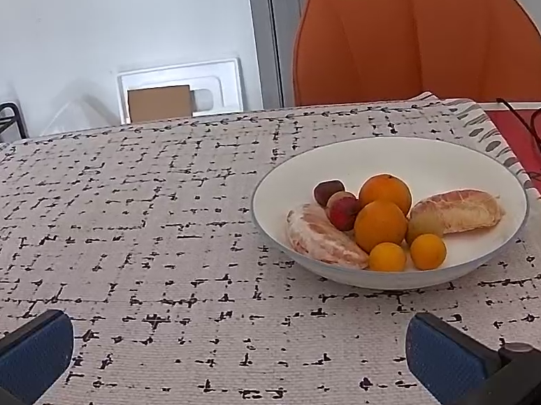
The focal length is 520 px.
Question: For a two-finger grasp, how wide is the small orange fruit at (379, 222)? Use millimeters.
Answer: 37 millimeters

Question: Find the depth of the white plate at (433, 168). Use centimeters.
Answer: 43.2 centimeters

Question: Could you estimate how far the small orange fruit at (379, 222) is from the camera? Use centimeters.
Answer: 34.9 centimeters

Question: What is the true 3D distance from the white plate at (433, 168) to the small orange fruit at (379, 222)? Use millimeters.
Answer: 117 millimeters

